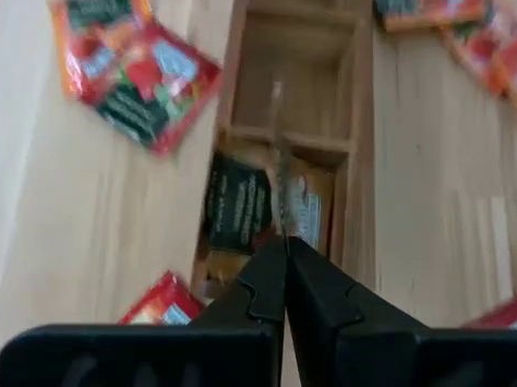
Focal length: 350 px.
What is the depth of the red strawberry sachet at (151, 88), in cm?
23.7
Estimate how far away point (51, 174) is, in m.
0.220
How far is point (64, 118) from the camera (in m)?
0.229
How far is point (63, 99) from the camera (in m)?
0.231
